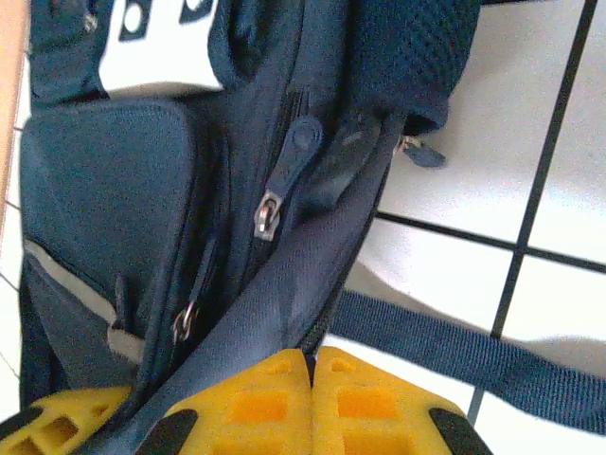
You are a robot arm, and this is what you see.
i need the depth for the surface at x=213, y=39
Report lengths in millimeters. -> 152
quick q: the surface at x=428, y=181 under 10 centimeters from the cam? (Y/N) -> N
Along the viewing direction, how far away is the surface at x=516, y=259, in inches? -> 5.9
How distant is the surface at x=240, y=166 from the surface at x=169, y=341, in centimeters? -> 7.2
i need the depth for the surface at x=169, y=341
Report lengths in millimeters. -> 140
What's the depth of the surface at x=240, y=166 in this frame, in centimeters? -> 14.8
